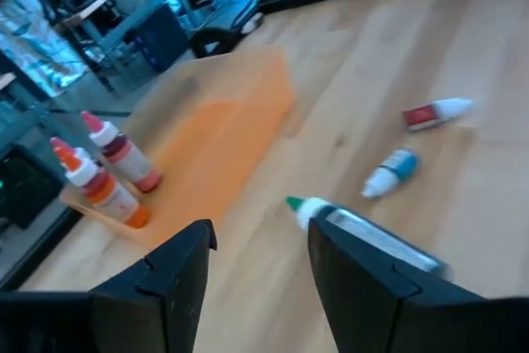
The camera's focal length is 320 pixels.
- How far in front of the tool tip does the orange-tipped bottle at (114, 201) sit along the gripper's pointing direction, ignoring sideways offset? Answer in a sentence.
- For the fingertips to be even with the orange-tipped bottle at (114, 201), the arm must advance 203 mm.
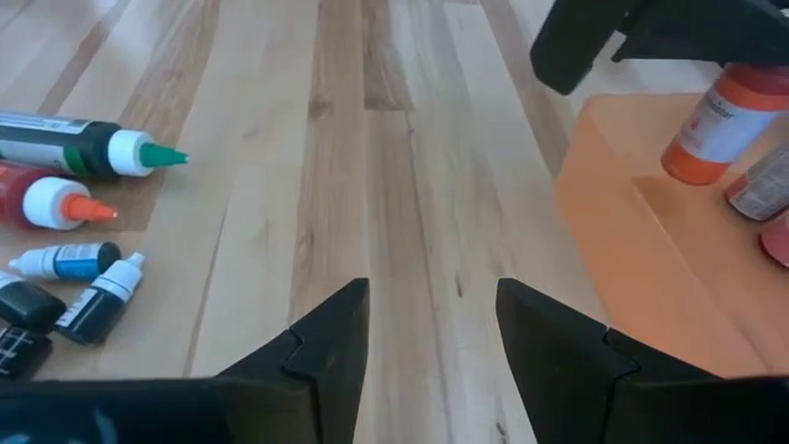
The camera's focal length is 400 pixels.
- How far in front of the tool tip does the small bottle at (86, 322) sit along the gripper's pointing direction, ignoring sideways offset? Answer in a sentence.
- For the fingertips to be even with the small bottle at (86, 322), the arm must advance 60 mm.
